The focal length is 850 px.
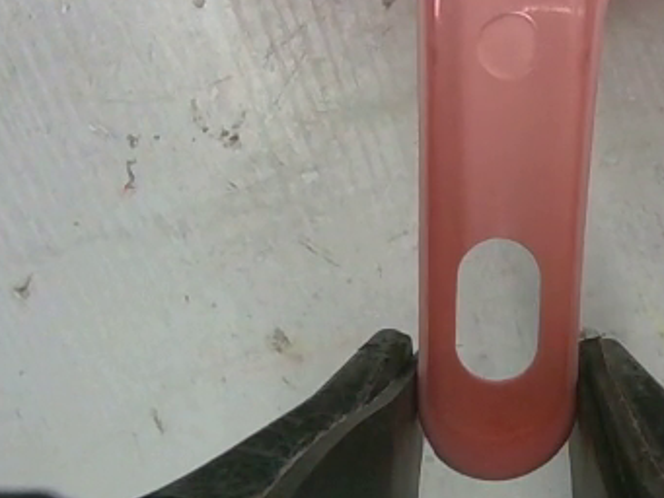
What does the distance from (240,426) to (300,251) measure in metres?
0.053

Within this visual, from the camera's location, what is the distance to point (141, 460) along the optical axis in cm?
25.0

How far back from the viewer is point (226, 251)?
0.230 m

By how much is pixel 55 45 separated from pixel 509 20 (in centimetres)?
14.8

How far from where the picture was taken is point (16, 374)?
252mm

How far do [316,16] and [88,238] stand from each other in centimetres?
8.4

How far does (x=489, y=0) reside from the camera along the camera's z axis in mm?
114

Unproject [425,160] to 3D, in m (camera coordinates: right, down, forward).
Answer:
(0.014, -0.013, 0.123)

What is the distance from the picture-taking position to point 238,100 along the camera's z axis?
0.221 m

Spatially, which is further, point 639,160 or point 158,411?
point 158,411

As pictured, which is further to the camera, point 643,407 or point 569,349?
point 569,349

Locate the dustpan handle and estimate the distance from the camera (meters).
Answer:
(505, 177), 0.121 meters

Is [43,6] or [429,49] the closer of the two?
[429,49]

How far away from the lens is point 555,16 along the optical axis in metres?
0.112

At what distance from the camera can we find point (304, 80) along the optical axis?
8.50 inches

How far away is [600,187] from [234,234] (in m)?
0.095

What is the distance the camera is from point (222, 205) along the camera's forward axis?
228mm

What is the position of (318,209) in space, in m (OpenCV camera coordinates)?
(-0.002, -0.010, 0.222)
